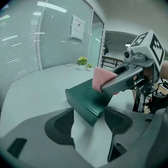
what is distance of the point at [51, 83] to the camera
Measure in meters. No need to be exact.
0.32 meters
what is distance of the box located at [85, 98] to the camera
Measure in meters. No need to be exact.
0.15 meters
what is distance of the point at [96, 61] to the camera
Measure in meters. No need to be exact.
1.88 meters
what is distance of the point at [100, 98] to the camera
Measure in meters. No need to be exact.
0.15 meters
